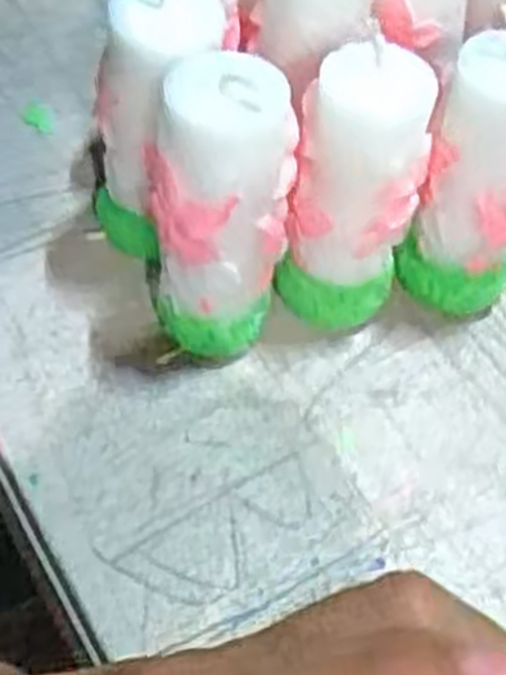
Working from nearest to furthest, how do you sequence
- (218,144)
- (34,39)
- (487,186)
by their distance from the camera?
(218,144) → (487,186) → (34,39)

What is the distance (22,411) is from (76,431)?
0.067 ft

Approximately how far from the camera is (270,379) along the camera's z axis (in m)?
0.357

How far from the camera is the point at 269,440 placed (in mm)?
349

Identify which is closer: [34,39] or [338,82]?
[338,82]

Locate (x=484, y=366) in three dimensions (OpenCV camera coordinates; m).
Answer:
(0.085, 0.011, 0.367)

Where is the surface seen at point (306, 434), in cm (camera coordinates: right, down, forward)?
(1.9, 3.3, 35.2)

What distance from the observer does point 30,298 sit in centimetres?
37.5

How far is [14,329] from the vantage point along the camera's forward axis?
1.205 ft

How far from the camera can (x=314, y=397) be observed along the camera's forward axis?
35.7cm

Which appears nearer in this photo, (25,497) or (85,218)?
(25,497)

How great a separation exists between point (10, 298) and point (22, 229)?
0.111 feet

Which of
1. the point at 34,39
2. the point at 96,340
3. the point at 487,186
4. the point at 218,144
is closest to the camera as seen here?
the point at 218,144

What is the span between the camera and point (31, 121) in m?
0.431

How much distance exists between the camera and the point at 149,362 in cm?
36.0

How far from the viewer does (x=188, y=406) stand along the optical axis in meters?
0.350

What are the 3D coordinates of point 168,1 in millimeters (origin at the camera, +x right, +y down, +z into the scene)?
(-26, -104, 306)

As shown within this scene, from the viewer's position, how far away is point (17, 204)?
40.1 centimetres

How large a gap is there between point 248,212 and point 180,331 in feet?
0.206

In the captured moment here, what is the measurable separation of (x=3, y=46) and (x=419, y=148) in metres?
0.236

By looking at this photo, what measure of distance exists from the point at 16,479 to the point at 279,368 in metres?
0.095

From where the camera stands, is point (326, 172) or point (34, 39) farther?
point (34, 39)

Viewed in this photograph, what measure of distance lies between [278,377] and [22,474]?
0.091 metres
